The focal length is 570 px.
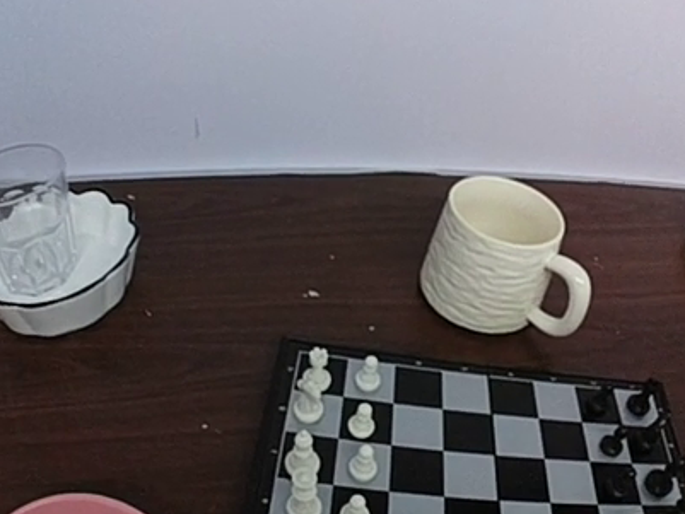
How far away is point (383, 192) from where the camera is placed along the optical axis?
568mm

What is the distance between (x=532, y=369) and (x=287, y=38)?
0.371m

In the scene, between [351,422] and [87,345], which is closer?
[351,422]

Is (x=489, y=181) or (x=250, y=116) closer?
(x=489, y=181)

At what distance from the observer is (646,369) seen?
1.340ft

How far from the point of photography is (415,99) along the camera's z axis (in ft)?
1.913

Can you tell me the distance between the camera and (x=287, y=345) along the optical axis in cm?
38.4

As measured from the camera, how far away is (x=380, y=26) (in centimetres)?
52.8

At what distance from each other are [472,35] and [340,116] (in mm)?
159

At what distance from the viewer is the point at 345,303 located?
1.450 ft

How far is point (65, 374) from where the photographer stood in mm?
363

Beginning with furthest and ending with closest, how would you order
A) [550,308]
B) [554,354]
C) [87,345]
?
[550,308] → [554,354] → [87,345]

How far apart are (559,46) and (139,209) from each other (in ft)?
1.503

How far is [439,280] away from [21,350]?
12.44 inches

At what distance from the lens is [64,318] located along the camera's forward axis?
37.2 cm

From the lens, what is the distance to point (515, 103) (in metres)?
0.599

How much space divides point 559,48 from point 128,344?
0.509 metres

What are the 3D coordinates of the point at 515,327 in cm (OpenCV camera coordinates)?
(13.1, 5.3, 42.2)

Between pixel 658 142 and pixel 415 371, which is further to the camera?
pixel 658 142

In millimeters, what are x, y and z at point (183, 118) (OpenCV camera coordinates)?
(-162, -139, 558)

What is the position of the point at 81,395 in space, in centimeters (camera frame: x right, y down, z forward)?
(-17.7, 8.9, 35.1)

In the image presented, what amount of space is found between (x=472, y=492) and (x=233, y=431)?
5.92 inches

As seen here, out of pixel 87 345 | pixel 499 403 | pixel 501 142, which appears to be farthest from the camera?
pixel 501 142
